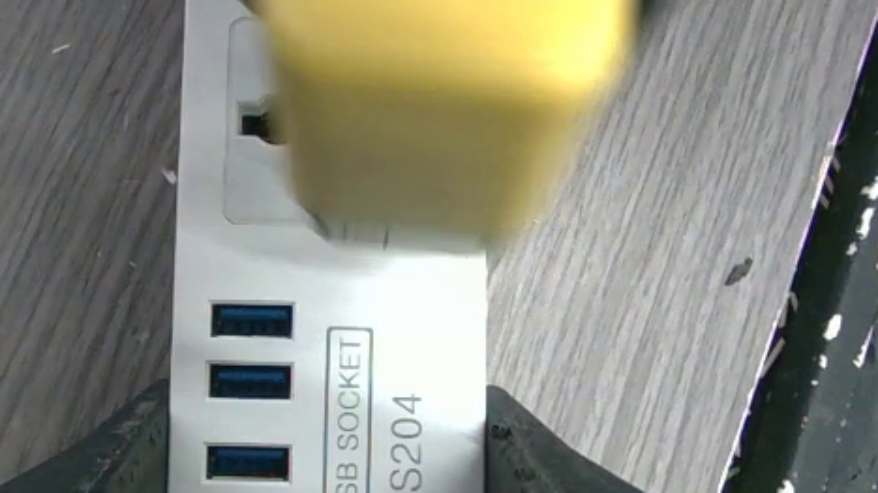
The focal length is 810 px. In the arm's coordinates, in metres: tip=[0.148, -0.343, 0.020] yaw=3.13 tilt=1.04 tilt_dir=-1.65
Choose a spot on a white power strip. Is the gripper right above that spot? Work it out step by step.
White power strip: at (327, 345)
Where the gripper would land: (321, 406)
Error right in the image ≈ -0.001 m
Error up in the image ≈ 0.008 m
Image right, in the arm's axes = (cos(yaw), sin(yaw)) = (cos(3.13), sin(3.13)) = (-1.000, 0.012)
Image up, in the arm's axes = (-sin(yaw), cos(yaw)) = (-0.012, -1.000)
Move = error right × image right + error up × image up = -0.001 × (-1.000, 0.012) + 0.008 × (-0.012, -1.000) = (0.001, -0.008) m
Goal = tip + move = (0.148, -0.343) + (0.001, -0.008) = (0.149, -0.351) m
Distance to move = √(0.001² + (-0.008)²) = 0.008 m
Lined up (within 0.02 m)? 0.008 < 0.02, so yes
